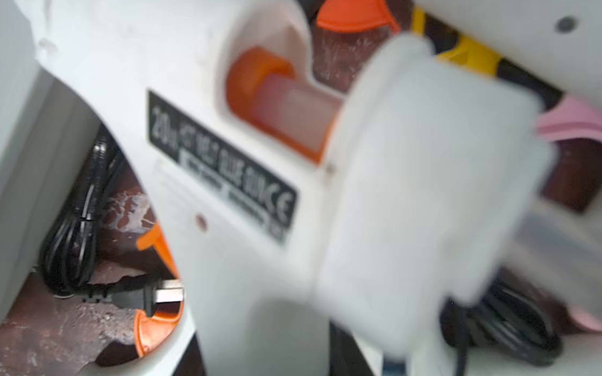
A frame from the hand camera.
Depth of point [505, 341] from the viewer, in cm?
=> 18.2 centimetres.
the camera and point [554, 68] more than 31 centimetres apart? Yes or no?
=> No.
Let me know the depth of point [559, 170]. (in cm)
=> 19.8 centimetres.
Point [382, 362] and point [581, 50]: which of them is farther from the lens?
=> Point [382, 362].
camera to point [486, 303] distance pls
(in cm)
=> 18.4 centimetres.
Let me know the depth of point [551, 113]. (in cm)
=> 16.0 centimetres.
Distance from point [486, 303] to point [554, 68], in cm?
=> 10.1 centimetres.
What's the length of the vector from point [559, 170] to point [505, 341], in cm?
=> 8.4 centimetres.
